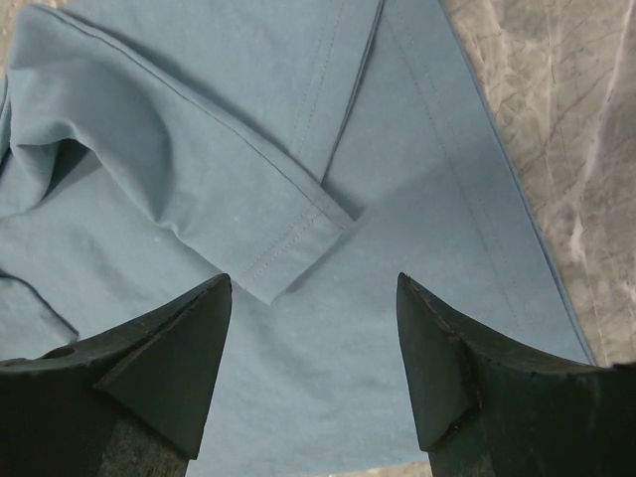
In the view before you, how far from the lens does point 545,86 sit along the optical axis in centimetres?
17.4

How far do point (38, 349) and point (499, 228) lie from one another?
1.113 ft

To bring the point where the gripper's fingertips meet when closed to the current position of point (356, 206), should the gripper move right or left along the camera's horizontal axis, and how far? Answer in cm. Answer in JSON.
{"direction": "right", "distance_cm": 2.2}

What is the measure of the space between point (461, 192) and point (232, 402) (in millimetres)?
195

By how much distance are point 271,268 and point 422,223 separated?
0.090 meters

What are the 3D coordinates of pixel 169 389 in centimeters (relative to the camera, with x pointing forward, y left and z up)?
(9.2, 3.7, -3.6)

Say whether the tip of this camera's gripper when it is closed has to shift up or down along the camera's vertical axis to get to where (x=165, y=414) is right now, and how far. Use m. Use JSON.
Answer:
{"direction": "down", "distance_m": 0.023}

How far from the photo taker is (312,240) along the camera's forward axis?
21.9 cm

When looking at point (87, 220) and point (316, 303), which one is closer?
point (316, 303)

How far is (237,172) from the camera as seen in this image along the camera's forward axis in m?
0.224

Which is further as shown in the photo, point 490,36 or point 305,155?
point 305,155

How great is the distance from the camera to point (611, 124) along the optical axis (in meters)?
0.170

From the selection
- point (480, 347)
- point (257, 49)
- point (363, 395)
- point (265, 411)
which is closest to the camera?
point (480, 347)

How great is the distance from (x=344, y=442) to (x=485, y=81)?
0.709 feet

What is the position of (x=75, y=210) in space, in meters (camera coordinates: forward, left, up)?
(0.264, 0.170, 0.018)

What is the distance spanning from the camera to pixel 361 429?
9.20 inches

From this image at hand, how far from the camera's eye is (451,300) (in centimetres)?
20.4

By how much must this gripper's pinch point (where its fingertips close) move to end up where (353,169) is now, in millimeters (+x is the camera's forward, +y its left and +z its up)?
(56, -20, 54)

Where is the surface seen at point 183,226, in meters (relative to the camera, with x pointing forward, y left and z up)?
(0.241, 0.088, 0.007)

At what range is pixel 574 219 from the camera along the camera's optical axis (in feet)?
0.593

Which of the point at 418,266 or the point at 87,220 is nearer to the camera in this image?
the point at 418,266

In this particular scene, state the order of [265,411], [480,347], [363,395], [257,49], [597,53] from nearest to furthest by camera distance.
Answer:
[480,347] → [597,53] → [257,49] → [363,395] → [265,411]

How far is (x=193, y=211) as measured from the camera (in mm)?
238

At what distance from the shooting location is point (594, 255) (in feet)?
0.595

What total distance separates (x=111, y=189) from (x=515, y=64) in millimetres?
241

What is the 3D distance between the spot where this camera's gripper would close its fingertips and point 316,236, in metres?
0.071

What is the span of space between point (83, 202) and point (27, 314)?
112mm
